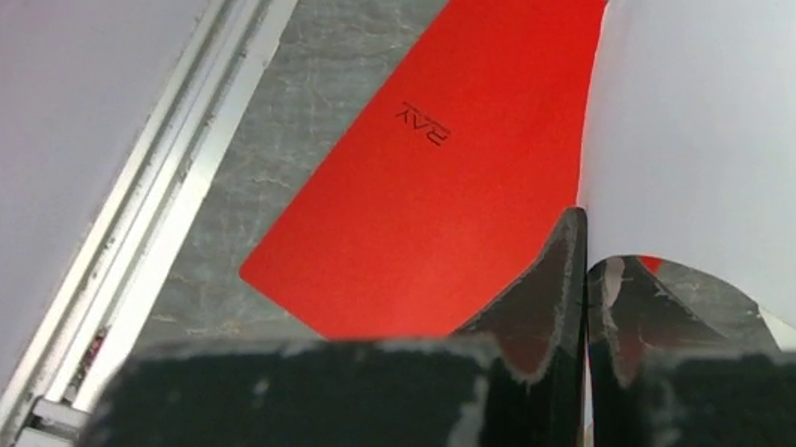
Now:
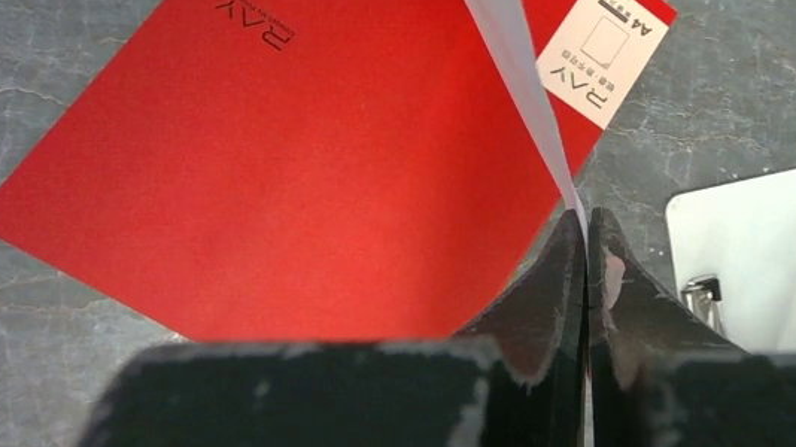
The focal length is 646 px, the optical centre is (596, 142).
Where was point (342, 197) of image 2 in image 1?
[483, 259]
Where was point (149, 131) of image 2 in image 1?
[348, 209]
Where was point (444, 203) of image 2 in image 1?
hidden
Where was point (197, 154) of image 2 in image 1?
[380, 225]
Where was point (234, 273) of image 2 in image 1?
[403, 318]
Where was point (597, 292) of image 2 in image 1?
on the gripper
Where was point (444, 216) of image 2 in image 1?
hidden
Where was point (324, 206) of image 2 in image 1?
[469, 266]
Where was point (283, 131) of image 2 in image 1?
[441, 208]
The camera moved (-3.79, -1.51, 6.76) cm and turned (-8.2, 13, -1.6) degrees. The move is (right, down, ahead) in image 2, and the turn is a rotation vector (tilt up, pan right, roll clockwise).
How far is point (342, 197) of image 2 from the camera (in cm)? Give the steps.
Match in image 1: (483, 259)
Lens distortion: small
Corrected for the turn = (483, 259) rotated by (8.2, -13, 1.6) degrees = (324, 164)
Shift in y = 164 − 197 = -33 px
Pixels from centre = 164 − 142 = 22 px
Depth = (focal length × move down − pixels from centre × move ahead) / shift = (646 × (-1.51) − 22 × 6.76) / (-33) = (-975.46 − 148.72) / (-33) = -1124.18 / (-33) = 34.1 cm
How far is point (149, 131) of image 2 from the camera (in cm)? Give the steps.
Match in image 1: (348, 209)
Lens distortion: small
Corrected for the turn = (348, 209) rotated by (8.2, -13, 1.6) degrees = (161, 108)
Shift in y = 108 − 131 = -23 px
Pixels from centre = 108 − 142 = -34 px
Depth = (focal length × move down − pixels from centre × move ahead) / shift = (646 × (-1.51) − (-34) × 6.76) / (-23) = (-975.46 − (-229.84)) / (-23) = -745.62 / (-23) = 32.4 cm
